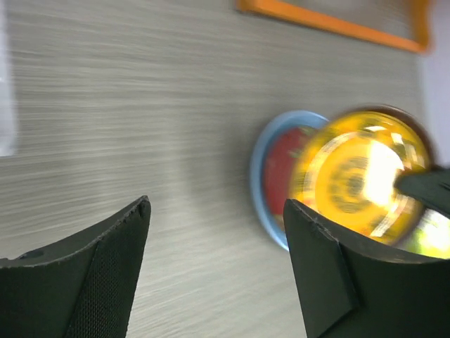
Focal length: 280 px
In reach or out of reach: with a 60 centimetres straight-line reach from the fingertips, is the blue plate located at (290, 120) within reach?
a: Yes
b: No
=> a
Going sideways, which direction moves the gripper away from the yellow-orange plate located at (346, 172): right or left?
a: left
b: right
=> a
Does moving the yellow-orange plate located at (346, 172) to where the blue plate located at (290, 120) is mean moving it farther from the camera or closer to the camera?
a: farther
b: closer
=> a
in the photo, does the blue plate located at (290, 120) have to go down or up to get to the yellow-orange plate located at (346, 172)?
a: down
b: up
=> a
